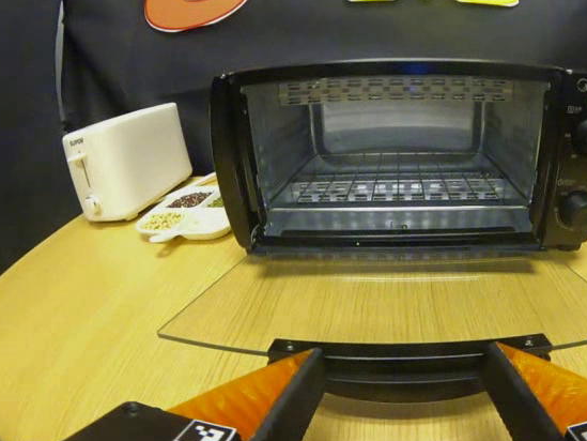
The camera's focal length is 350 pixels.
Of the two, pixel column 210, row 32 and pixel column 586, row 320, which is closest to the camera?

pixel column 586, row 320

Locate the oven door with one point. It may not be in the frame, in which case answer N/A.

column 399, row 301

Is pixel column 340, row 320 at a shallower depth than pixel column 179, row 178? Write 1 for yes and 0 for no.

1

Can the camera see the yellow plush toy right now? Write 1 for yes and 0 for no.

0

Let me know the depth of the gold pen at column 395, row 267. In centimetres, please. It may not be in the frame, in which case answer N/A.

N/A

